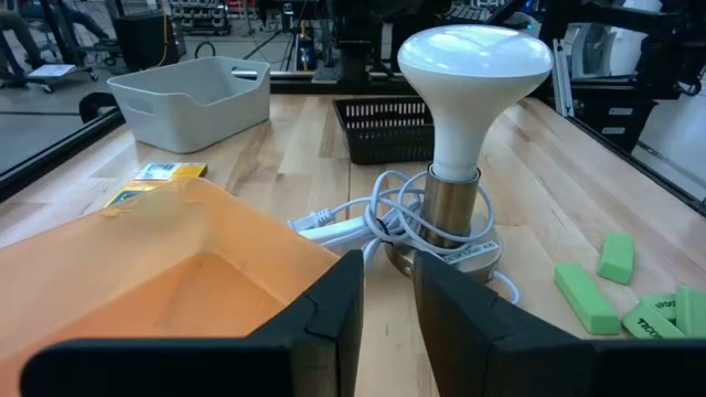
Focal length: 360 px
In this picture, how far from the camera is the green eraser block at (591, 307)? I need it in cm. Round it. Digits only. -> 26
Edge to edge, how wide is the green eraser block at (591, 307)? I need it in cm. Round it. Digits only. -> 3
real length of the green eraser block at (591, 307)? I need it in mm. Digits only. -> 64
